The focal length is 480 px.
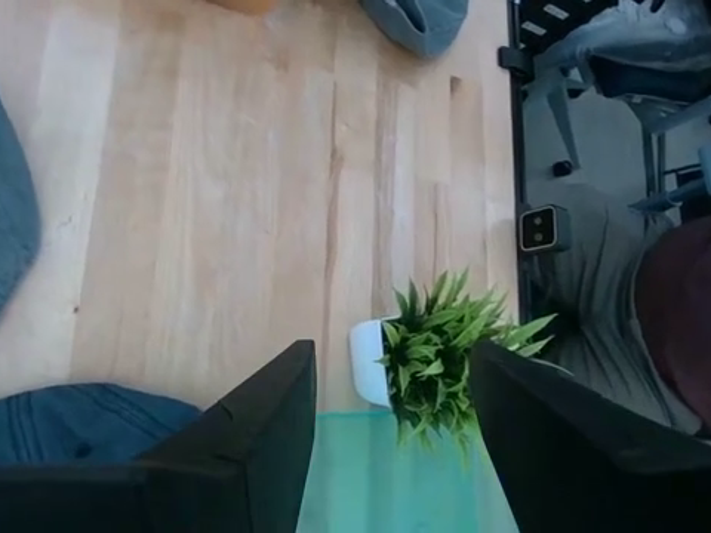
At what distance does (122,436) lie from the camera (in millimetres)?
308

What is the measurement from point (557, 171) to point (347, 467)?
1811mm

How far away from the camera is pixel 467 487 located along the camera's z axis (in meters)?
0.458

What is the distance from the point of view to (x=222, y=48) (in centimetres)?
41.4

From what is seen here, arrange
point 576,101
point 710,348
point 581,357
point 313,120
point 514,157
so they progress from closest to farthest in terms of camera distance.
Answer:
1. point 313,120
2. point 514,157
3. point 710,348
4. point 581,357
5. point 576,101

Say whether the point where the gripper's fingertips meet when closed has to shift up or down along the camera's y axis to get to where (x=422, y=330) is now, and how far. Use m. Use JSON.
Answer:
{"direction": "down", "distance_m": 0.027}

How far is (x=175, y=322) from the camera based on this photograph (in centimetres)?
35.7

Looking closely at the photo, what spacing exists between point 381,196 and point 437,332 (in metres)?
0.174

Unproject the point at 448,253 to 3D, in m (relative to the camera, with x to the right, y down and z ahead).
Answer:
(0.095, -0.013, 0.496)

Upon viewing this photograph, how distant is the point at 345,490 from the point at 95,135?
0.345m

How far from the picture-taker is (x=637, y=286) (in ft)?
2.894

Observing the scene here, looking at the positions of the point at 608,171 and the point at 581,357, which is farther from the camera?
the point at 608,171

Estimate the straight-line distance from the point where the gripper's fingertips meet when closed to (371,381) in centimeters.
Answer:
28.0

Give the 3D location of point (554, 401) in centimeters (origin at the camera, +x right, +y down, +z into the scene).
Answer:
(3.0, 2.1, 7.4)

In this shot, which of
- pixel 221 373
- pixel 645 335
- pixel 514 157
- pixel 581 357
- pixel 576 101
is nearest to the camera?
pixel 221 373

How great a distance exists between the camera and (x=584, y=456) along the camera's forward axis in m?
0.064

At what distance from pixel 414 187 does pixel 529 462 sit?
42.6 centimetres

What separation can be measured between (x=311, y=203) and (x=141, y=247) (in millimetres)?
149

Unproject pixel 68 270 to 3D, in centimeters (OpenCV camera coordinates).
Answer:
(-20.1, 0.3, 32.8)

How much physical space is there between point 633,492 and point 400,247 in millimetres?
416

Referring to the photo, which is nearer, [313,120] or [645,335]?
[313,120]

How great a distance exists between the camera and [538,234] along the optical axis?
52.2cm

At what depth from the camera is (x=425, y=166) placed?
1.644ft

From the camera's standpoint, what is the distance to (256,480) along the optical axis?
0.200 feet

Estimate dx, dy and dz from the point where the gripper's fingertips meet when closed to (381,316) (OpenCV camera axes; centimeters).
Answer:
(1.7, 2.6, 33.6)

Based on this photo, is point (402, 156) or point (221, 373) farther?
point (402, 156)

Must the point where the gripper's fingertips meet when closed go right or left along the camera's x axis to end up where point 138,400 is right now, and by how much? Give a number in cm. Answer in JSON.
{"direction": "left", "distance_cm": 15.4}
